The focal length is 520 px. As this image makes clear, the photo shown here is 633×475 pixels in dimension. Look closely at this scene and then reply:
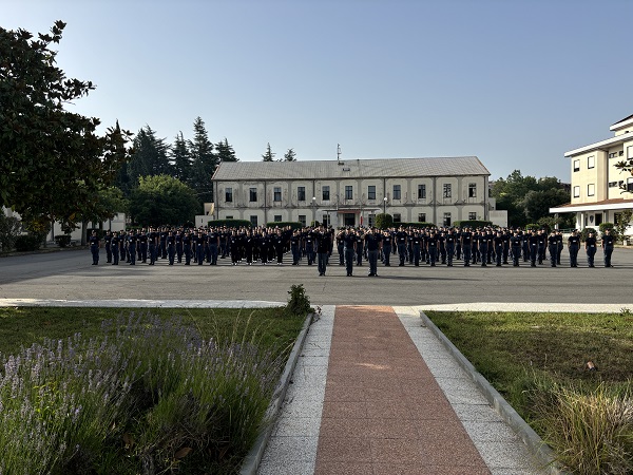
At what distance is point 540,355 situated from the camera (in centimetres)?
745

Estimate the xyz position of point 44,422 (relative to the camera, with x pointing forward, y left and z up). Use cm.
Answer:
(323, 169, -116)

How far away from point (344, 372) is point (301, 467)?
2.75 meters

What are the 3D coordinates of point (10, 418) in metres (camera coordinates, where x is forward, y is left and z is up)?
(3.39, 2.00, -1.18)

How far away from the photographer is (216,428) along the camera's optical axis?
4.16 meters

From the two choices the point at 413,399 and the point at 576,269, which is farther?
the point at 576,269

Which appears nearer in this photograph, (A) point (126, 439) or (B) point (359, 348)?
(A) point (126, 439)

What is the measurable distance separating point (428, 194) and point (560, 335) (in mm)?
55873

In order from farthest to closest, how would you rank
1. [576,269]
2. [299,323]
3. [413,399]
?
[576,269]
[299,323]
[413,399]

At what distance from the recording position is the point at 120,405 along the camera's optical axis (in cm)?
432

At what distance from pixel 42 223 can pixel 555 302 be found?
40.9 feet

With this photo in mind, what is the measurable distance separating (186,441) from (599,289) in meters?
15.1

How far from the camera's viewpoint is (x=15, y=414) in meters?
3.38

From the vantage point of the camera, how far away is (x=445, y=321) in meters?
9.98

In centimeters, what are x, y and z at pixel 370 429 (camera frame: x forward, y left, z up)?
(499, -52, -184)

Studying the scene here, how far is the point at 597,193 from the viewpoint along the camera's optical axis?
52688 mm

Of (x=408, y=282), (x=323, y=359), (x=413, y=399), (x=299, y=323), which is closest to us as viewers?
(x=413, y=399)

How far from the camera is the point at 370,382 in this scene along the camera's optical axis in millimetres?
6445

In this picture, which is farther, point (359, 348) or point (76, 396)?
point (359, 348)

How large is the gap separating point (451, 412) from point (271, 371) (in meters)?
2.00

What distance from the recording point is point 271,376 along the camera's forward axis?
17.4 ft

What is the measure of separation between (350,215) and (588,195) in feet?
86.9

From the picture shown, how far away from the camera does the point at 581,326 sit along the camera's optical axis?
9.48 metres
